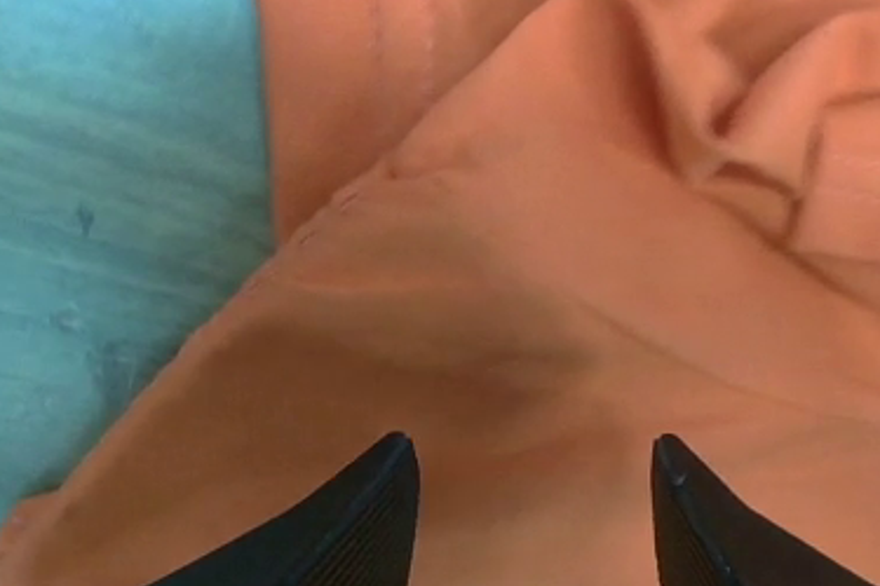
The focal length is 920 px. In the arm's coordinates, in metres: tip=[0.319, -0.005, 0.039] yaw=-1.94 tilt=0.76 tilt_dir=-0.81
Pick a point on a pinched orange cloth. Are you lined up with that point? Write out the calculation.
Pinched orange cloth: at (834, 125)
Spot straight below the gripper: (492, 409)
Offset right in the image ~ 0.060 m
Offset up in the image ~ 0.050 m
Image right, in the arm's axes = (cos(yaw), sin(yaw)) = (cos(-1.94), sin(-1.94)) = (-0.361, -0.933)
Image up, in the arm's axes = (-sin(yaw), cos(yaw)) = (0.933, -0.361)
Move = offset right * image right + offset up * image up = 0.060 * (-0.361, -0.933) + 0.050 * (0.933, -0.361) = (0.025, -0.074) m
Target = tip + move = (0.319, -0.005) + (0.025, -0.074) = (0.344, -0.079) m
Distance to move = sqrt(0.025**2 + (-0.074)**2) = 0.078 m
Lined up (within 0.02 m)? 0.078 >= 0.02, so no
